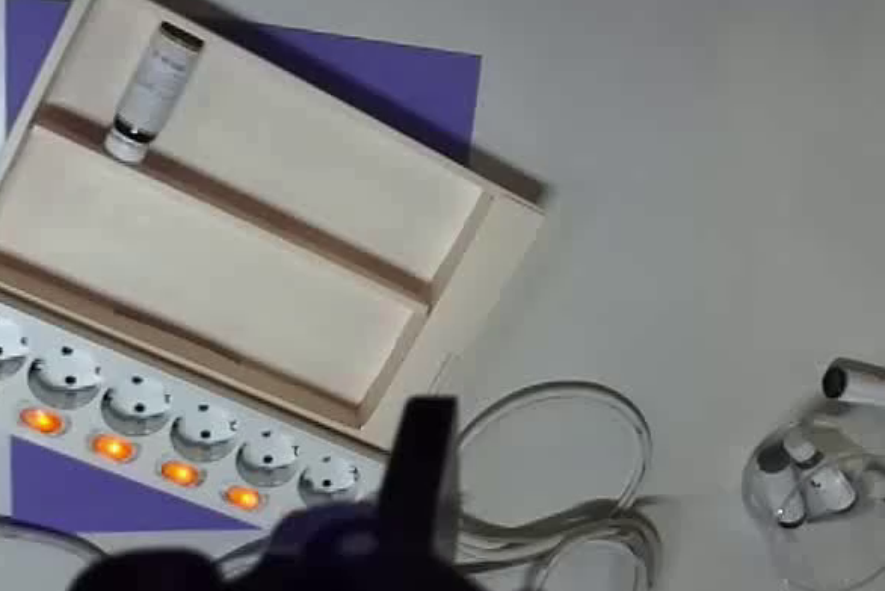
What depth does the camera see the wooden tray at <296, 254> at, in centimetres?

66.6 centimetres

Report the longest visible dimension of the wooden tray at <296, 254>. Measure in centimetres.

28.6 centimetres

From this photo, how wide is the wooden tray at <296, 254>, in centimetres?

18.3 centimetres

